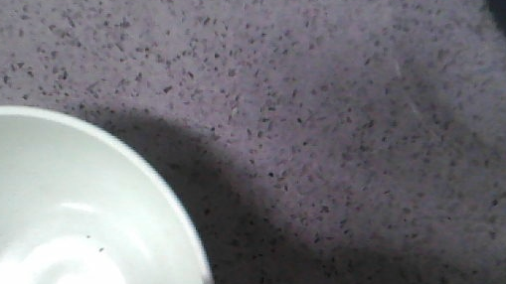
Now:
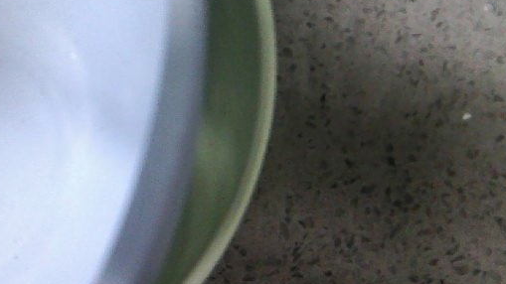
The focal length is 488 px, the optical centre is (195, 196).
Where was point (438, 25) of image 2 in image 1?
[346, 232]
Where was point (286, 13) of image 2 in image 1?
[233, 213]
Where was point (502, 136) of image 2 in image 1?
out of view
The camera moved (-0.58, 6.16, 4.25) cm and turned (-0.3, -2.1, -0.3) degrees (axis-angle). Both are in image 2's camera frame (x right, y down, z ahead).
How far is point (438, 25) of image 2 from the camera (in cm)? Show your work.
In image 1: (346, 232)
Lens distortion: small
With the camera's turn undone = (346, 232) rotated by (0.3, 2.1, 0.3) degrees = (366, 231)
Parallax in y = 231 - 25 = 206 px
Pixels from centre = 231 - 196 = 35 px
Depth = (focal length × move down - pixels from centre × move ahead) / parallax = (488 × 6.16 - 35 × 4.25) / 206 = (3006.08 - 148.75) / 206 = 2857.33 / 206 = 13.9 cm
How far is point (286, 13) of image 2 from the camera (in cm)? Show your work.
In image 1: (233, 213)
Lens distortion: small
With the camera's turn undone = (233, 213) rotated by (0.3, 2.1, 0.3) degrees = (251, 211)
Parallax in y = 211 - 13 = 198 px
Pixels from centre = 211 - 196 = 15 px
Depth = (focal length × move down - pixels from centre × move ahead) / parallax = (488 × 6.16 - 15 × 4.25) / 198 = (3006.08 - 63.75) / 198 = 2942.33 / 198 = 14.9 cm
